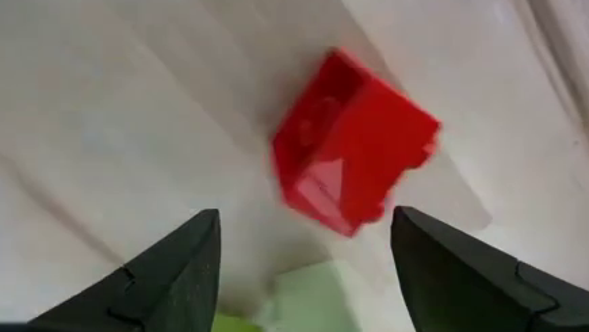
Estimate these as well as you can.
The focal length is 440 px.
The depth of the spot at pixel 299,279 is 134 mm.
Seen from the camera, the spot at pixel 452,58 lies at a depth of 117 mm.
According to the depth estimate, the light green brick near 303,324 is 120 mm from the camera.
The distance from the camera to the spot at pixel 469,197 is 135 mm.
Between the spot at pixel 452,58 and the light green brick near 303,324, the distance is 81 mm.
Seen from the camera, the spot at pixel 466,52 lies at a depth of 116 mm.
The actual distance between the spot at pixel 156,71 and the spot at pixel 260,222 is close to 52 mm.
